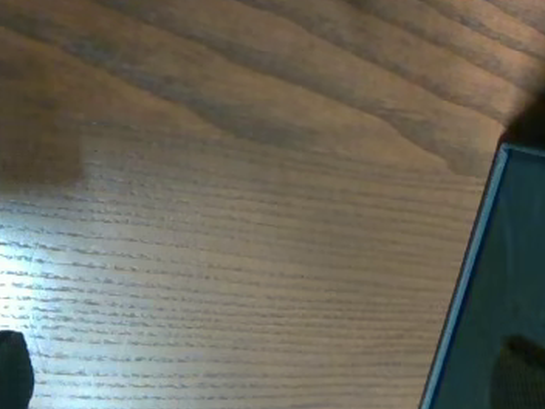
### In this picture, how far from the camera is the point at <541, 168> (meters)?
0.177 m.

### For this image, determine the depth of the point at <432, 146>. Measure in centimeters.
17.8 cm.

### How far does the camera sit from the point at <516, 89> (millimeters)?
184 mm.

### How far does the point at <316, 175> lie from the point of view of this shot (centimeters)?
16.5 cm.

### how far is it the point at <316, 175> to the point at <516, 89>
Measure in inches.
3.3 in.

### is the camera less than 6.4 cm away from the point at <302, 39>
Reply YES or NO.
NO.

